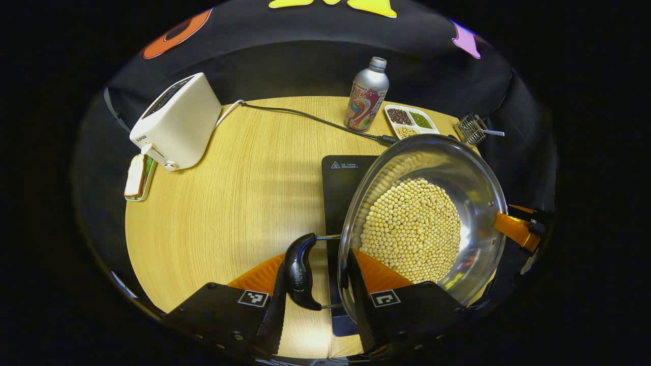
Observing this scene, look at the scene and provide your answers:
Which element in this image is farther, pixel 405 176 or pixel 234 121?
pixel 234 121

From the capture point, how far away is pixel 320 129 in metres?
0.311

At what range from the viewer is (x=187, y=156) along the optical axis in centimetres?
22.2

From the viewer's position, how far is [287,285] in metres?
0.100

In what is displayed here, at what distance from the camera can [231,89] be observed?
0.302 m

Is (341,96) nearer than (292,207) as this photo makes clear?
No

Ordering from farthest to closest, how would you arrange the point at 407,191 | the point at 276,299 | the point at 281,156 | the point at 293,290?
1. the point at 281,156
2. the point at 407,191
3. the point at 293,290
4. the point at 276,299

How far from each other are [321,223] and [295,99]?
1.110ft

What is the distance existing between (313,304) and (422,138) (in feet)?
0.723

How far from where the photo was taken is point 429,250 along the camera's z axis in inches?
6.95

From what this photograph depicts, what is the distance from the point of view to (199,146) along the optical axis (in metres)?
0.242

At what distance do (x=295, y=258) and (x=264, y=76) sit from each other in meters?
0.433

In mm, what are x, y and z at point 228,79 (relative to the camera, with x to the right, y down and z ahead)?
(-244, -308, 269)

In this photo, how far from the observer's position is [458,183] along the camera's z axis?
0.630 ft

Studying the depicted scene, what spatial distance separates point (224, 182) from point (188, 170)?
11.2 centimetres

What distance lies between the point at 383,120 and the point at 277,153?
0.827ft

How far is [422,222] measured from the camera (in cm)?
19.0

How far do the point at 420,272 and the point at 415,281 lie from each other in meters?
0.015

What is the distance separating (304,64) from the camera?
284 millimetres

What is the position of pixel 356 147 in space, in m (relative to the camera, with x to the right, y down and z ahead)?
(0.061, -0.085, 0.298)

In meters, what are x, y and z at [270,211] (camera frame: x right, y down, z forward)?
(-0.085, 0.045, 0.244)

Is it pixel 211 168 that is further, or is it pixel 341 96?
pixel 341 96

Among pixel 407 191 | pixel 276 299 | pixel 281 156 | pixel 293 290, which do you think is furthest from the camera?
pixel 281 156
